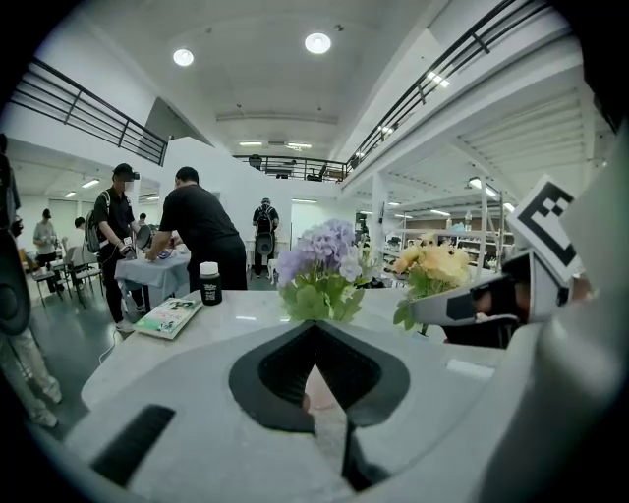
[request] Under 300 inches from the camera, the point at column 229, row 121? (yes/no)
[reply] Yes
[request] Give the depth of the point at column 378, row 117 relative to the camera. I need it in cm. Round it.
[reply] ~329 centimeters
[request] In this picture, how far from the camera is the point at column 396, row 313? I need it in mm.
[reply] ~274 millimeters
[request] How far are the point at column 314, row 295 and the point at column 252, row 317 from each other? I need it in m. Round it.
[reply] ~0.39 meters
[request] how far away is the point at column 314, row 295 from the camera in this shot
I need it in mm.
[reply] ~168 millimeters
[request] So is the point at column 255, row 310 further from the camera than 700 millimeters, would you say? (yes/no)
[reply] No
